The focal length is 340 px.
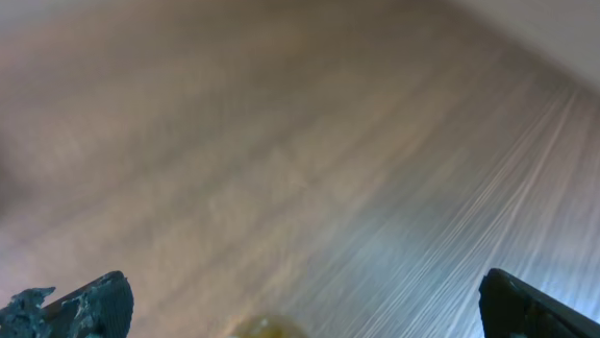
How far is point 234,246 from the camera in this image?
0.279 m

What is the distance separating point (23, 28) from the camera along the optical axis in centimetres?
36.8

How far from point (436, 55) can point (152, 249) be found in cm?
43.7

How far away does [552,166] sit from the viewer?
15.57 inches

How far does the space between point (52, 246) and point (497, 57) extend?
591mm

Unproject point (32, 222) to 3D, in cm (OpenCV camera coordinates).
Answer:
(-20.5, 4.1, 26.2)

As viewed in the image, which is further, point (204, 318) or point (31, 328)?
point (204, 318)

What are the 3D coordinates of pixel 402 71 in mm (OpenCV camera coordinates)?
(136, -129, 443)

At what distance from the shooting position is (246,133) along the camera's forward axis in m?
0.344

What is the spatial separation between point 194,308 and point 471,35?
21.34 inches

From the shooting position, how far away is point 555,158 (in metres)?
0.404

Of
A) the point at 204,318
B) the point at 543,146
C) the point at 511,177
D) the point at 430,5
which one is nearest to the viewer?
the point at 204,318

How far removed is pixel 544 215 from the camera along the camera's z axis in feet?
1.155

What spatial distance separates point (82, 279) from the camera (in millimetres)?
247

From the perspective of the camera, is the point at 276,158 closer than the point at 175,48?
Yes

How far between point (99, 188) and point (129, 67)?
149mm

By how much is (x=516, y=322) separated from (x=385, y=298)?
217 millimetres

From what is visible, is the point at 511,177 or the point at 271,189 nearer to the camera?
the point at 271,189

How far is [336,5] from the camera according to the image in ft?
1.640

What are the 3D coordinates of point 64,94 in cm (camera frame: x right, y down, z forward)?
(-22.9, -7.2, 33.2)

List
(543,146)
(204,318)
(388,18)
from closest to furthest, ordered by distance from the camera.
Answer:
1. (204,318)
2. (543,146)
3. (388,18)

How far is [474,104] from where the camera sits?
1.415 feet

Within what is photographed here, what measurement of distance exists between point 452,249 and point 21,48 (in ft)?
1.562
